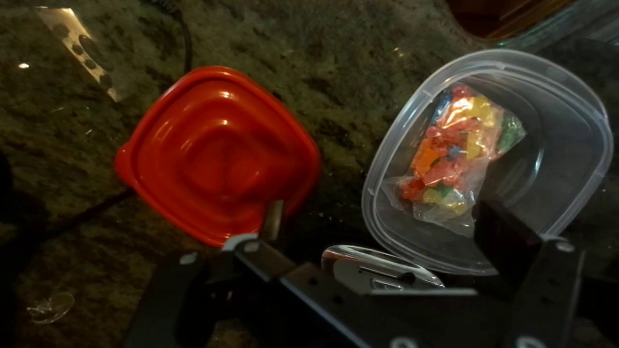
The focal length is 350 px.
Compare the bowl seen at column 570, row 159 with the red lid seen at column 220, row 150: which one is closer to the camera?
the bowl
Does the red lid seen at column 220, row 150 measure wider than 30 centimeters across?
no
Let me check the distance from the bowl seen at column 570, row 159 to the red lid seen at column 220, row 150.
28.5 centimeters
